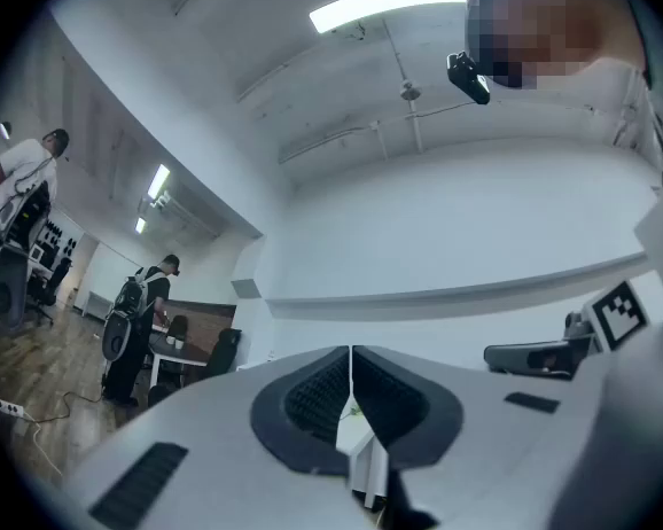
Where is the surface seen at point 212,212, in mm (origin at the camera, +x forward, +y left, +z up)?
(2967, 2325, 988)

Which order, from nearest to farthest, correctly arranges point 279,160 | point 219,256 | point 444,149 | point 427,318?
1. point 427,318
2. point 444,149
3. point 279,160
4. point 219,256

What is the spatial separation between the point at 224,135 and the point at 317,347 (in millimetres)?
2130

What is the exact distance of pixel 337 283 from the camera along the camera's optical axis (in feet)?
4.15

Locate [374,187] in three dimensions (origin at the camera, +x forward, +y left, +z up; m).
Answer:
(1.574, -0.417, 0.766)

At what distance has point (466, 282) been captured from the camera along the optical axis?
84.0 cm

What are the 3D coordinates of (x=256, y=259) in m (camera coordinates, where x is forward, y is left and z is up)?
(1.618, 0.727, 0.046)

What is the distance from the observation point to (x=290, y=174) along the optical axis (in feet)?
7.04

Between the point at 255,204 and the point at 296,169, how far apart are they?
78.8 centimetres

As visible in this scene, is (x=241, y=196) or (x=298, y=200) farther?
(x=298, y=200)

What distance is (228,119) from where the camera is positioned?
1.34 metres

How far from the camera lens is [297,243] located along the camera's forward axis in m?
1.71

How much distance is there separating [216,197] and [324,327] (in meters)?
1.47

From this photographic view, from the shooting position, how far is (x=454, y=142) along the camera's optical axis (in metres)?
1.33

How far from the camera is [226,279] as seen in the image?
2.18 meters

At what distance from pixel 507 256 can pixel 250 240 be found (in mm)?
2295

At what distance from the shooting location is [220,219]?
3.14 metres

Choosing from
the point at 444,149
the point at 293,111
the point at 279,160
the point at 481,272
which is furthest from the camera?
the point at 279,160

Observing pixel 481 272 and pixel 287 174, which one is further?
pixel 287 174

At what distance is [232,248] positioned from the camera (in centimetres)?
253.7

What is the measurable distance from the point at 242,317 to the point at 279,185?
157.8 cm

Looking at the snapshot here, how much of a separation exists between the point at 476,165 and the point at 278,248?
2118mm

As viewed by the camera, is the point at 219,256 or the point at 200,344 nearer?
the point at 200,344
